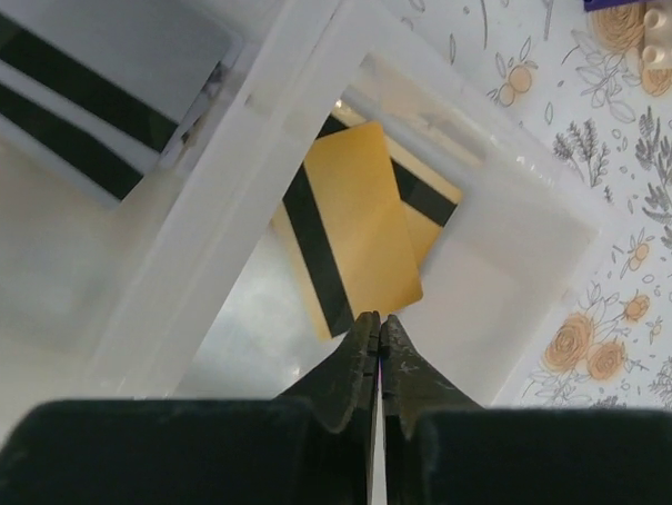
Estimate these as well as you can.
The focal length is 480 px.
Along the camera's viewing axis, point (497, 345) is 0.17 metres out.
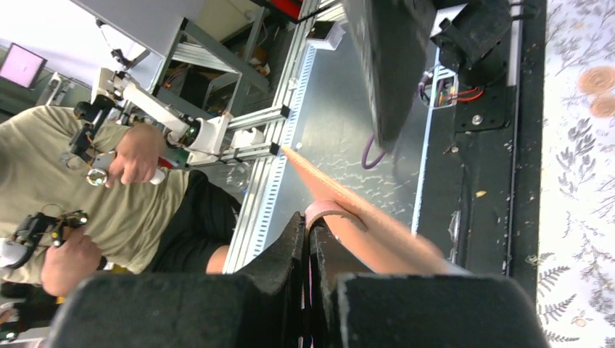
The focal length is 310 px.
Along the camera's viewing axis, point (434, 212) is 0.47 metres out.
